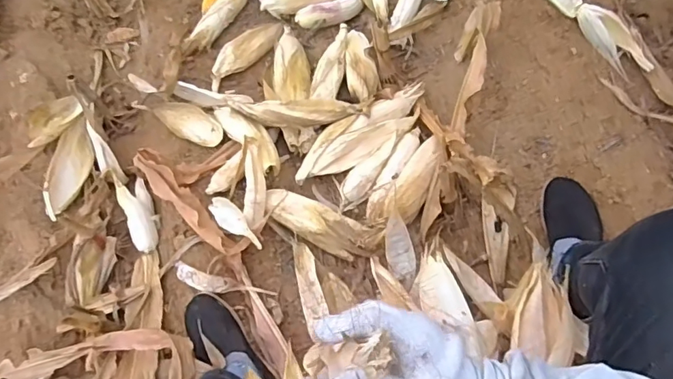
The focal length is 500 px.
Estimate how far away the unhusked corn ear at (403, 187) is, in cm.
95.6
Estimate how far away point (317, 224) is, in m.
0.941
